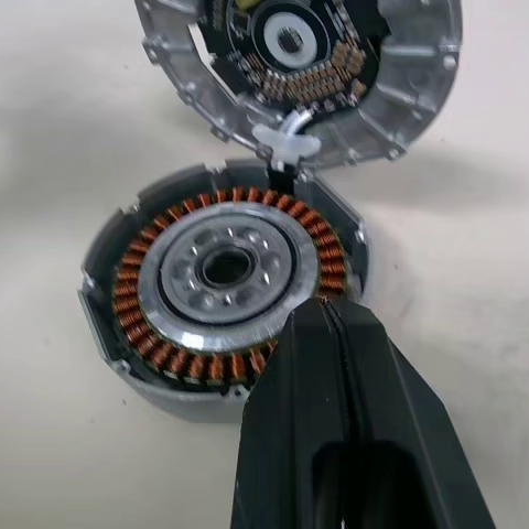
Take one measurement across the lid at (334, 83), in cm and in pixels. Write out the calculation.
Real size: about 8.5 cm
Opposite edges: (174, 83), (452, 83)
Size in the image = 452 - 174 = 278 px
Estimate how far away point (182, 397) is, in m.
0.12
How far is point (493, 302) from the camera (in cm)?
14.0
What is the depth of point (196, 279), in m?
0.14
